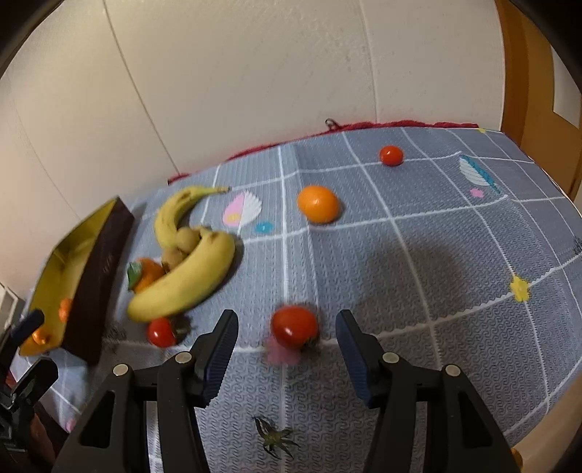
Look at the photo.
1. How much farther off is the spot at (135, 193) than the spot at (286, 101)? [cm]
Roughly 10.6 cm farther from the camera.
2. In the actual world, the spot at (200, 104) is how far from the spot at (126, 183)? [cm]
That's roughly 25.1 cm.
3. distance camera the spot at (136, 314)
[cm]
I'd estimate 16.4 cm.
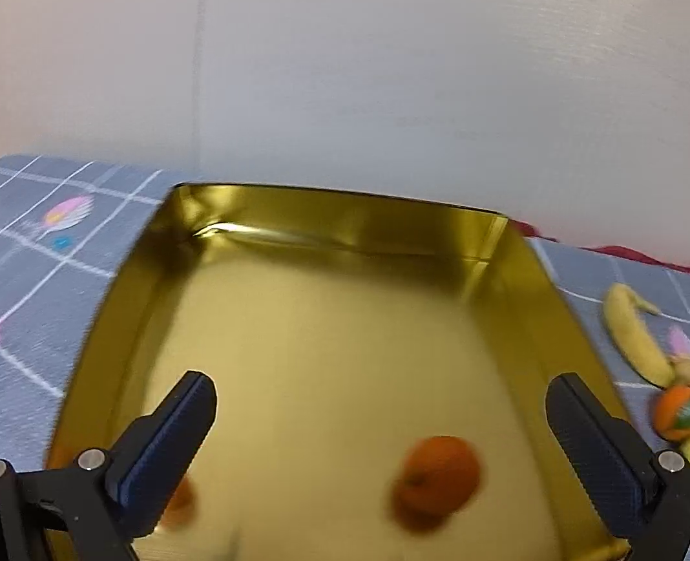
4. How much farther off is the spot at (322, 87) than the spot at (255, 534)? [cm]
Roughly 20.7 cm farther from the camera.
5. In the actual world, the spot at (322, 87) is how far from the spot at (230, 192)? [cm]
That's roughly 15.7 cm.
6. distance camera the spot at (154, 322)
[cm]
I'd estimate 23.5 cm.
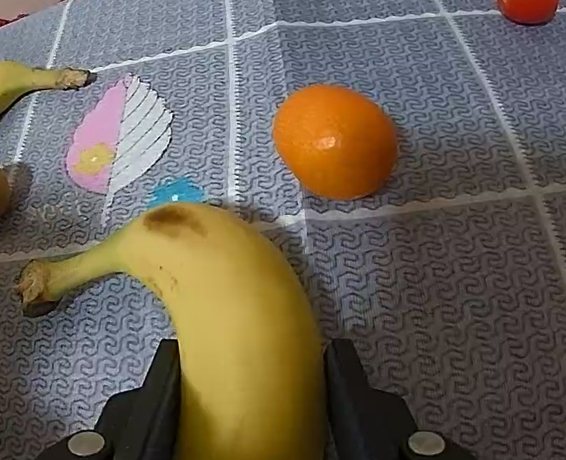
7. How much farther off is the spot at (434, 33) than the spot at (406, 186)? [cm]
Roughly 3.9 cm farther from the camera.
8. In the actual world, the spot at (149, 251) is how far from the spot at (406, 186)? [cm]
That's roughly 8.5 cm.
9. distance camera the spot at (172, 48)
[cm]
I'd estimate 21.8 cm.
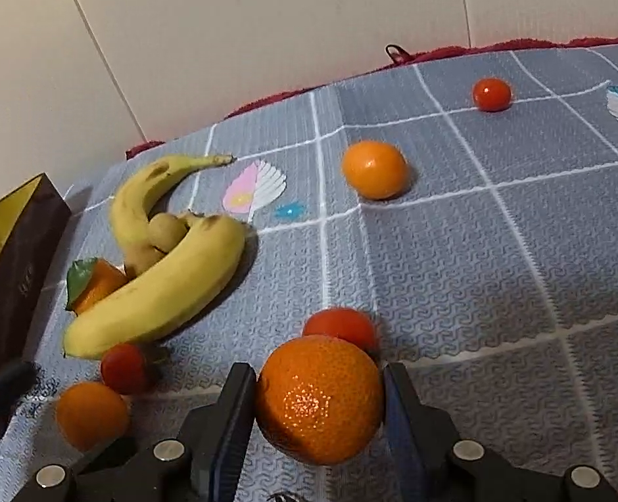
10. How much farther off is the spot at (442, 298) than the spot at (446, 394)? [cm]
Roughly 3.4 cm farther from the camera.
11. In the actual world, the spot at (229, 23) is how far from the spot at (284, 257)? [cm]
That's roughly 28.3 cm.
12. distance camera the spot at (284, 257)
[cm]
I'd estimate 22.8 cm.
